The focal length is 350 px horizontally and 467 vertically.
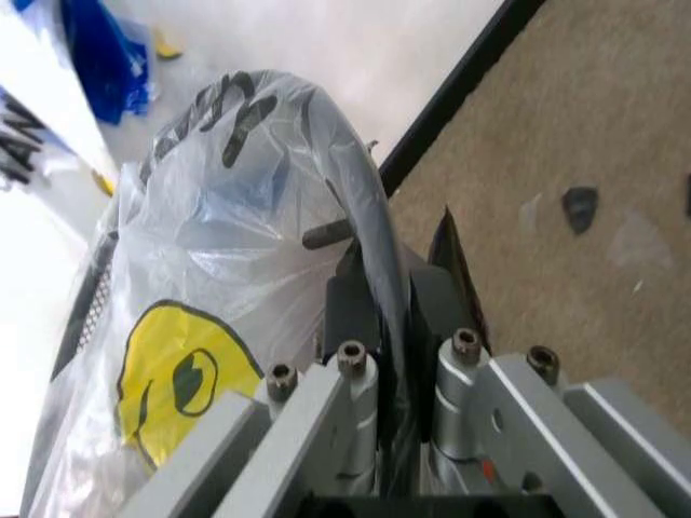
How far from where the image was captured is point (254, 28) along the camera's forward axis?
0.378m

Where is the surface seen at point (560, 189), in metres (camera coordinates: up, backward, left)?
(0.066, -0.420, -0.264)

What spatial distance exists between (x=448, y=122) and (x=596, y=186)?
215mm

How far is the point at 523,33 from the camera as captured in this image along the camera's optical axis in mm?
490

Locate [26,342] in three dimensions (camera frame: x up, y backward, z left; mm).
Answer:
(-86, -499, 453)

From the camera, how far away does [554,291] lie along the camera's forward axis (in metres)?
0.401

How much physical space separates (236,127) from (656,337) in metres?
0.405

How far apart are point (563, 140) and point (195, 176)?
441 mm

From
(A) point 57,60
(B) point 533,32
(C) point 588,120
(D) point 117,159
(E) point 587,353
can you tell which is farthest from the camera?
(B) point 533,32

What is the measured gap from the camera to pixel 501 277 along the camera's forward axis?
445mm

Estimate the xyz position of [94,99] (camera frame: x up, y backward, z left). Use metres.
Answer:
(0.105, -0.299, 0.213)

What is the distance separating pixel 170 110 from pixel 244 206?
25.9 centimetres

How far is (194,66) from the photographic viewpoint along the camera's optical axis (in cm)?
36.8

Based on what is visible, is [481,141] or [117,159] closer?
[117,159]

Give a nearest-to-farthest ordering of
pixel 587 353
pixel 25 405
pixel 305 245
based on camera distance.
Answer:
pixel 305 245 → pixel 587 353 → pixel 25 405

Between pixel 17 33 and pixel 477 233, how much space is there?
1.586 feet

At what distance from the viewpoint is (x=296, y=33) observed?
1.303 feet

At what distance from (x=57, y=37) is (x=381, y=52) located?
0.331 metres

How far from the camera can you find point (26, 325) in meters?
0.482

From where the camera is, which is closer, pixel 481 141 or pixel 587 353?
pixel 587 353

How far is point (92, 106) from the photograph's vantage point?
30.1 centimetres

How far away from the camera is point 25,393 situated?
55.2 cm

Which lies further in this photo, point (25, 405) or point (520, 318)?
point (25, 405)
